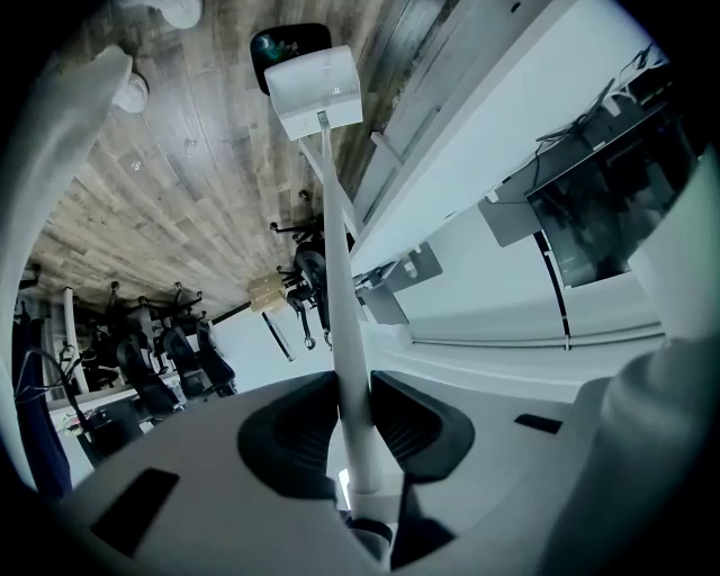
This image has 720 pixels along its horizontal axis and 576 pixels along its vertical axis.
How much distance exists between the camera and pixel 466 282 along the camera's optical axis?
3.833 ft

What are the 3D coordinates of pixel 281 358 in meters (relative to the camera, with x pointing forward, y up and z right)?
(2.572, -1.178, -1.249)

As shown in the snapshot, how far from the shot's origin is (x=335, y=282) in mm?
126

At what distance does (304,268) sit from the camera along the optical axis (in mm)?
1256

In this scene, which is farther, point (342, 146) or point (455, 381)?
point (455, 381)

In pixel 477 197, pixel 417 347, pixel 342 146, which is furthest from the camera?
pixel 417 347

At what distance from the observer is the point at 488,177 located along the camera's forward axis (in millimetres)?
406

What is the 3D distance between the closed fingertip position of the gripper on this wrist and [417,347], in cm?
220.1

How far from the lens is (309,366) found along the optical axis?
2669 mm

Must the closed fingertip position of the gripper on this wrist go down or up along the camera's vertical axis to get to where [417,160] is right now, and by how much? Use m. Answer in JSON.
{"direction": "up", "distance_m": 0.289}

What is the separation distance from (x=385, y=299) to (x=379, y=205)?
0.798 meters

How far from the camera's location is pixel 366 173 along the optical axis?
1.256 metres

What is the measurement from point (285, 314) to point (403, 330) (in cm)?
194.5

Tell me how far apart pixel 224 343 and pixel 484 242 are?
11.742 ft

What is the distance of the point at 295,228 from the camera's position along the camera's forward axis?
1363 mm

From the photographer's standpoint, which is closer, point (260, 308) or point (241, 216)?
point (241, 216)

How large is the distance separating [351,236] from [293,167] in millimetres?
648

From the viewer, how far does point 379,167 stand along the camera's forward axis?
1.206m

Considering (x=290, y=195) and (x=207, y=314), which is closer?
(x=290, y=195)

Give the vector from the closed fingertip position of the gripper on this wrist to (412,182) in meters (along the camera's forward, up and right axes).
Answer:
(0.185, 0.262, 0.102)

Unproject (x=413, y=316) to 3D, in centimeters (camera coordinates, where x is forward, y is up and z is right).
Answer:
(200.5, -35.5, 69.8)

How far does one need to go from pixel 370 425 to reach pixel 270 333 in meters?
2.992

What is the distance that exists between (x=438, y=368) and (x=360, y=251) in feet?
5.469

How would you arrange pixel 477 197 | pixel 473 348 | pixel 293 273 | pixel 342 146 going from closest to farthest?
1. pixel 477 197
2. pixel 342 146
3. pixel 473 348
4. pixel 293 273

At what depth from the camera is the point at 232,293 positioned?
2024 mm

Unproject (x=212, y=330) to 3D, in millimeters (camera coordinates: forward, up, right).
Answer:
(2315, -721, -2457)

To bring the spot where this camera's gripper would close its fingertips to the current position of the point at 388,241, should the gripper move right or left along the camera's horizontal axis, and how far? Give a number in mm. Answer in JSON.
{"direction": "right", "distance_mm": 119}
